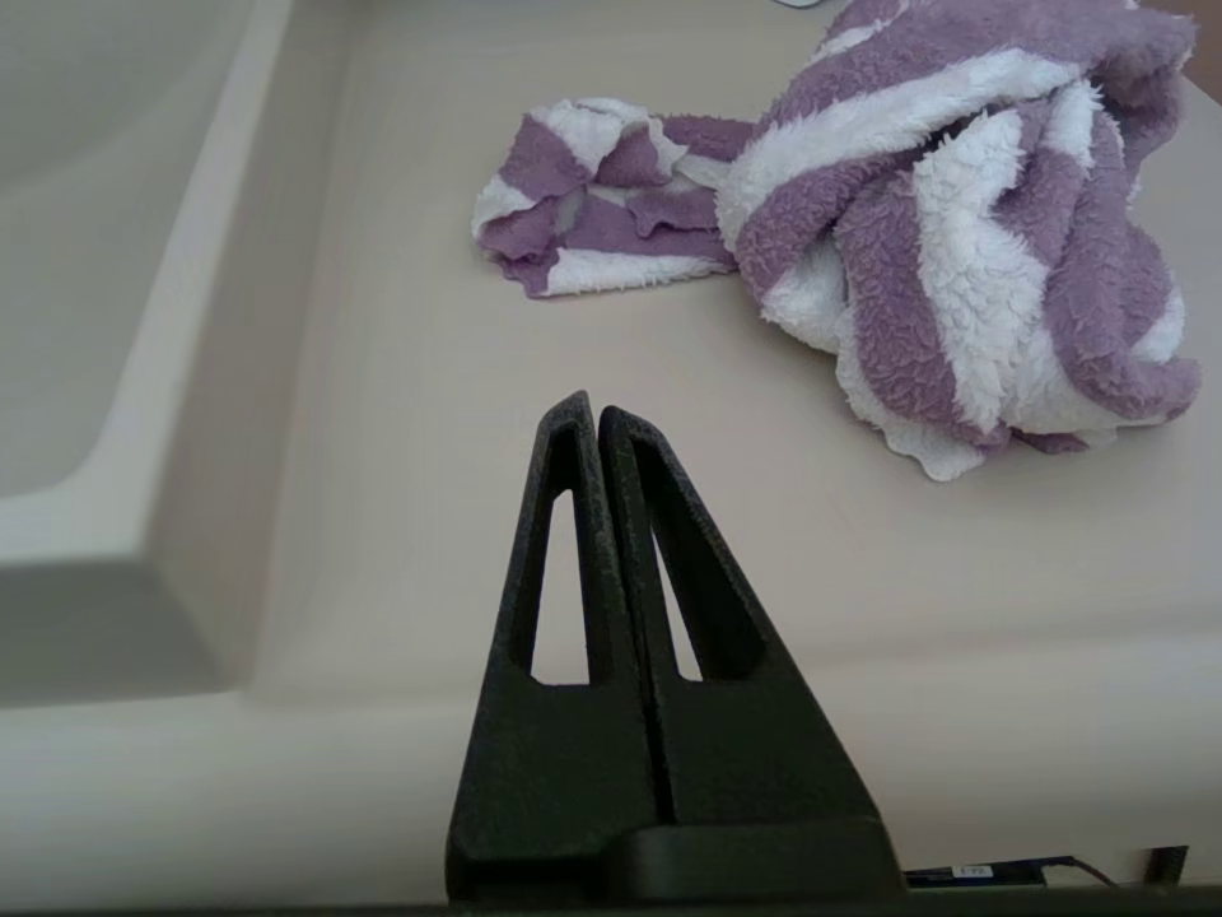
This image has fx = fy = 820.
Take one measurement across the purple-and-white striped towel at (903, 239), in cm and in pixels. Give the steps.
Physical span ≈ 18.9 cm
Edges: (484, 247), (1146, 235)
Span in pixels = √((1146 - 484)² + (247 - 235)²) = 662 px
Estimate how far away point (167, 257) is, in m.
0.213
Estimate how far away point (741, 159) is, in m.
0.243
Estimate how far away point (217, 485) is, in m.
0.195
